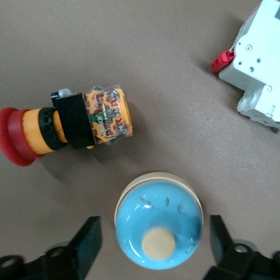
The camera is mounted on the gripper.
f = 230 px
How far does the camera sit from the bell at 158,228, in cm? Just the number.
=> 13.1
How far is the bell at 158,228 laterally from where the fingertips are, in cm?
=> 0.4 to the right
